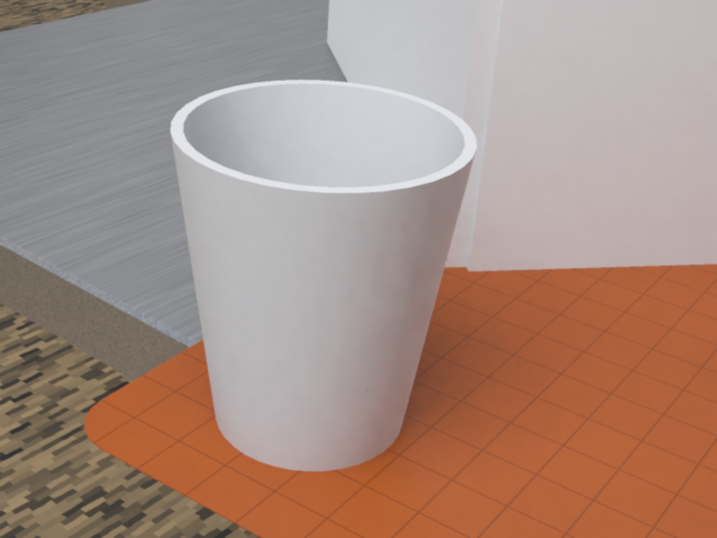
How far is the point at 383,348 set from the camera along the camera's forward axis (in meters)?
0.28

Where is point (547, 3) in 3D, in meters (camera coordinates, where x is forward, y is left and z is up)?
(0.362, -0.061, 0.086)

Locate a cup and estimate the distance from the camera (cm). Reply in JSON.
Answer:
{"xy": [316, 257], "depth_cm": 25.8}

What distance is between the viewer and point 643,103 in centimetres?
38.5

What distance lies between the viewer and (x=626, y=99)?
38.4 cm

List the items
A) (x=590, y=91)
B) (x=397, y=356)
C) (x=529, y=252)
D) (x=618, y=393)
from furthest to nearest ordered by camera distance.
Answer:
(x=529, y=252), (x=590, y=91), (x=618, y=393), (x=397, y=356)

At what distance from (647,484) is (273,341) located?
111 millimetres

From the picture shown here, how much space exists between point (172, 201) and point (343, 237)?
200mm

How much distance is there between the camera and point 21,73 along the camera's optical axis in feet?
1.85

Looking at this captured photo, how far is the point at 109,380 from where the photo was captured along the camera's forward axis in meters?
1.88

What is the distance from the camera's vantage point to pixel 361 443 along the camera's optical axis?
0.975 ft

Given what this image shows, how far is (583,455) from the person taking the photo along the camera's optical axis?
12.28 inches

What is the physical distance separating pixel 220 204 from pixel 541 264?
0.18 m

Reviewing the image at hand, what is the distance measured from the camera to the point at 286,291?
0.867ft

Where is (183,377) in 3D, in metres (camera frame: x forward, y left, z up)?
(0.333, 0.052, -0.032)

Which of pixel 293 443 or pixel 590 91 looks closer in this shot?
pixel 293 443

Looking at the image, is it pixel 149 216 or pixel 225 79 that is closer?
pixel 149 216

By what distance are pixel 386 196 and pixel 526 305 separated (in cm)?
14.7
